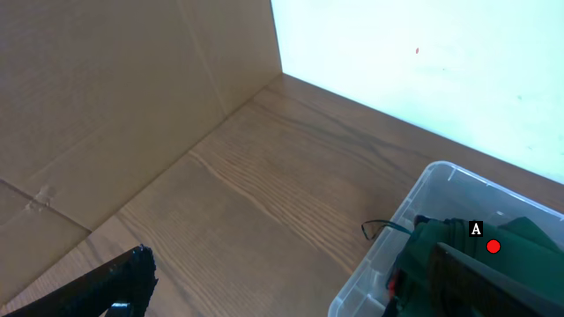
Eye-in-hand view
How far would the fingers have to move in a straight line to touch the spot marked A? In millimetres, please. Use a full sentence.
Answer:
The spot marked A is located 313 millimeters from the end effector's fingertips.
